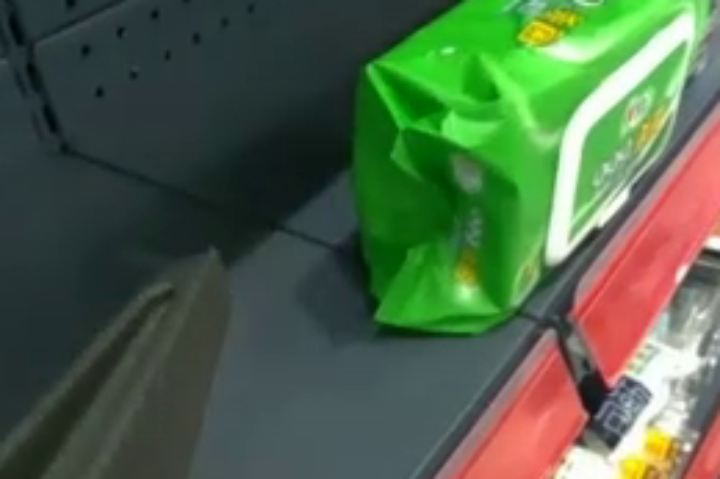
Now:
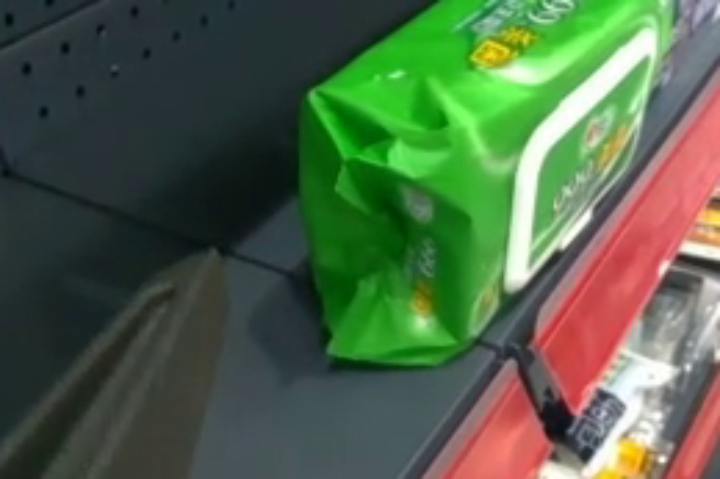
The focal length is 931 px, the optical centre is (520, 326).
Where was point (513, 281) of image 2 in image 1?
[554, 254]
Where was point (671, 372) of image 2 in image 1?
[697, 363]
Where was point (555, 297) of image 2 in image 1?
[593, 272]
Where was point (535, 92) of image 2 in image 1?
[581, 70]
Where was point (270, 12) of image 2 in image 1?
[314, 1]
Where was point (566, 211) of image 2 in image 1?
[605, 188]
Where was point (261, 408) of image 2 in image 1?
[312, 370]
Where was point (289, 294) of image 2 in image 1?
[335, 266]
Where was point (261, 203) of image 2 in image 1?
[309, 180]
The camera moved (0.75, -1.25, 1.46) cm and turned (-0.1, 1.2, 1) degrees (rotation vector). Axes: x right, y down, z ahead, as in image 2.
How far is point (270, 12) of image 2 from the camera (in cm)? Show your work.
In image 1: (314, 1)
Lens distortion: small
Without the rotation = (314, 1) rotated by (0.1, -1.2, -1) degrees = (288, 1)
Parallax in x = 288 - 270 = 18 px
Pixels from centre = 288 - 520 = -232 px
Depth = (focal length × move right - pixels from centre × move ahead) / parallax = (931 × 0.75 - (-232) × 1.46) / 18 = (698.25 - (-338.72)) / 18 = 1036.97 / 18 = 57.6 cm
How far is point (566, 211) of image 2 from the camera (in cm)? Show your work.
In image 1: (605, 188)
Lens distortion: small
Without the rotation = (605, 188) rotated by (0.1, -1.2, -1) degrees = (583, 185)
Parallax in y = 185 - 211 = -26 px
Pixels from centre = 185 - 326 = -141 px
Depth = (focal length × move down - pixels from centre × move ahead) / parallax = (931 × (-1.25) - (-141) × 1.46) / (-26) = (-1163.75 - (-205.86)) / (-26) = -957.89 / (-26) = 36.8 cm
